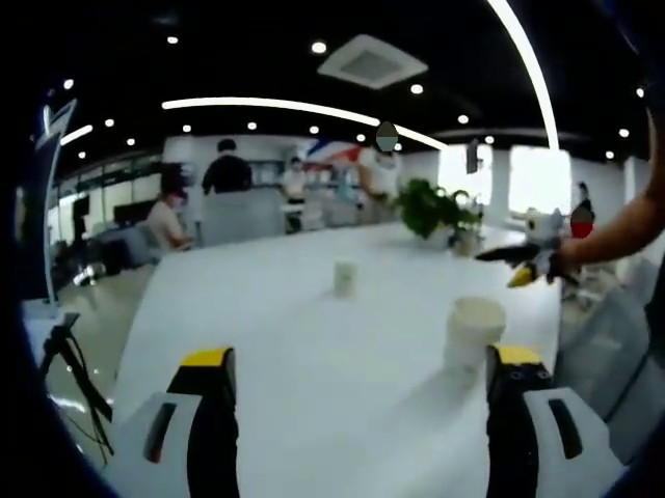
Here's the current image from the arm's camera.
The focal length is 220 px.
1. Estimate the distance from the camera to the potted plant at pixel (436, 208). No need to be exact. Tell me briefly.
80 centimeters, roughly.
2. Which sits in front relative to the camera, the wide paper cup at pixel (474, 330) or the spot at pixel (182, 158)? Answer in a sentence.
The wide paper cup at pixel (474, 330) is nearer the lens.
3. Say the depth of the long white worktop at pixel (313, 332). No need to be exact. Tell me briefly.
37 centimeters, roughly.
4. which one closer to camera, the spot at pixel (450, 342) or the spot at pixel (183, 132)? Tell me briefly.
The nearer one is the spot at pixel (450, 342).
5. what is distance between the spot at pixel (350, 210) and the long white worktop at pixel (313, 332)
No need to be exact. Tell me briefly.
Close to 281 centimeters.
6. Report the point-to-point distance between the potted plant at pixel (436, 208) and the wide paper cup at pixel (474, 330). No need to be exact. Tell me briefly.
It comes to 68 centimeters.
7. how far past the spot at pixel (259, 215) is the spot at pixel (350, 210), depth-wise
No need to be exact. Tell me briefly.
The spot at pixel (350, 210) is 199 centimeters farther back.
